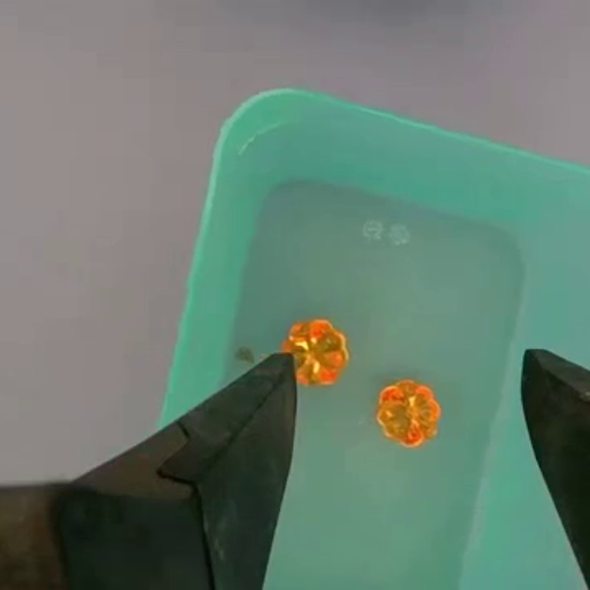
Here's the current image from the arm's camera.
<question>Along the approach direction, how far is the teal bin seen at [325, 181] past the fingertips? Tell me briefly.</question>
<answer>Roughly 10.2 cm ahead of the tips.</answer>
<question>Would the gripper have to move left or right to meet the teal bin seen at [325, 181]? Tell me briefly.</question>
<answer>My answer: left.</answer>
<question>What up/down adjustment of the end effector, in its own frame, centers it on the teal bin seen at [325, 181]? Tell me briefly.</question>
<answer>Moving 2.7 cm up aligns it.</answer>
